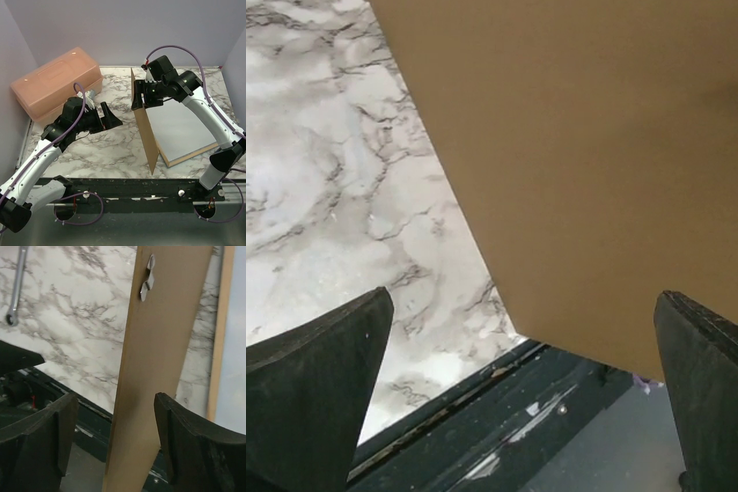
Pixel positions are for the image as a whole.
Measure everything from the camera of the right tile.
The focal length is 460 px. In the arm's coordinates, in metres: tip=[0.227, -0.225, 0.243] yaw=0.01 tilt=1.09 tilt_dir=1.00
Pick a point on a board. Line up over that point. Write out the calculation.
Board: at (634, 160)
Where the gripper would land: (294, 264)
Gap right in the picture ≈ 0.100 m
Gap up in the picture ≈ 0.059 m
Picture right, in the arm's axes = (cos(yaw), sin(yaw)) = (cos(0.01), sin(0.01)) = (1.000, 0.010)
Picture up, in the arm's axes = (-sin(yaw), cos(yaw)) = (-0.010, 1.000)
Move = gap right · picture right + gap up · picture up = 0.100 · (1.000, 0.010) + 0.059 · (-0.010, 1.000) = (0.099, 0.060) m
Goal = tip + move = (0.227, -0.225) + (0.099, 0.060) = (0.326, -0.165) m
Distance to move = √(0.099² + 0.060²) = 0.116 m
Already lined up (within 0.02 m)? 0.116 ≥ 0.02, so no
